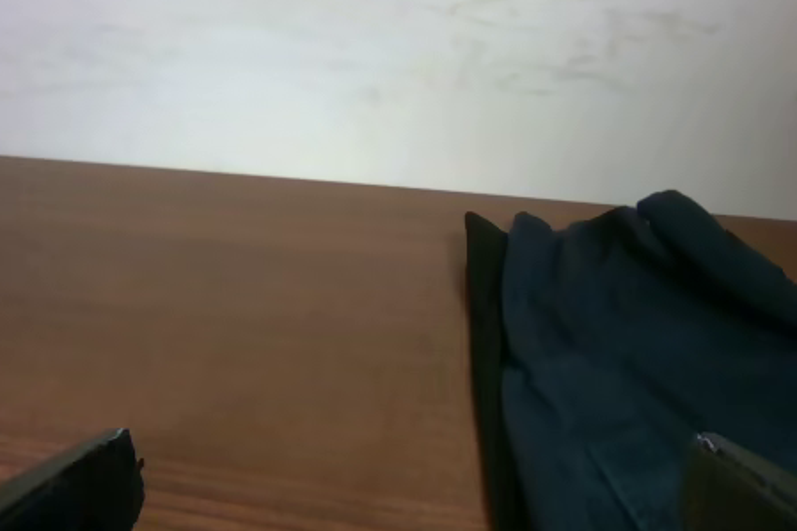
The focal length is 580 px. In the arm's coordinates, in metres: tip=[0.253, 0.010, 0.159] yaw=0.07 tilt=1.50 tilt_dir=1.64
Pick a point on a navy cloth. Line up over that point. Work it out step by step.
Navy cloth: pixel (671, 341)
Spot straight below the gripper: below the image
Error right in the image ~ 0.186 m
Error up in the image ~ 0.247 m
Image right, in the arm's axes = (cos(yaw), sin(yaw)) = (cos(0.07), sin(0.07)) = (0.998, 0.070)
Image up, in the arm's axes = (-sin(yaw), cos(yaw)) = (-0.070, 0.998)
Move = error right * image right + error up * image up = 0.186 * (0.998, 0.070) + 0.247 * (-0.070, 0.998) = (0.168, 0.260) m
Goal = tip + move = (0.253, 0.010) + (0.168, 0.260) = (0.421, 0.270) m
Distance to move = sqrt(0.168**2 + 0.260**2) = 0.310 m
Lined up to begin with (within 0.02 m)? 0.310 >= 0.02, so no
